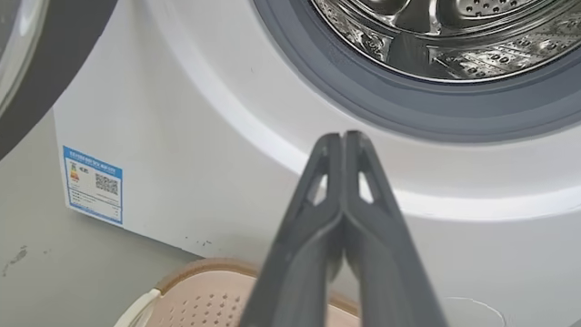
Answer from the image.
> What's the distance to the point at column 555, row 6 from the camera position (centimetres)? Leave out the unit.
62
> closer to camera: the point at column 30, row 290 or the point at column 565, row 148?
point at column 565, row 148
> Depth of the point at column 55, row 50 from the viewer (centimetres)? Leave out the unit.
30
> Is distance camera to the point at column 508, row 102 smaller than 60 centimeters? Answer yes or no.
yes
> Measure how far the point at column 508, row 102 and the point at column 55, row 50 are from each other. (Unit: centimetres) Leave out the unit.
34
> Depth estimate for the point at column 219, row 154, please. (Unit: centimetres) Leave out the unit.
45
> How far are the point at column 275, row 79 and the point at column 555, row 6 from each other (centimetres)? Leave out the unit.
49
